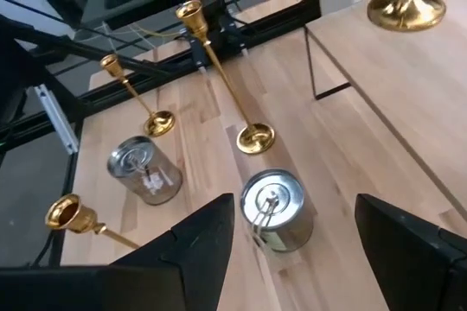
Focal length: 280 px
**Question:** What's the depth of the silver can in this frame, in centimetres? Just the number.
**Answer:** 31.2

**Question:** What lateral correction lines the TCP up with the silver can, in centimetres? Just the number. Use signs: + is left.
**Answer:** +0.8

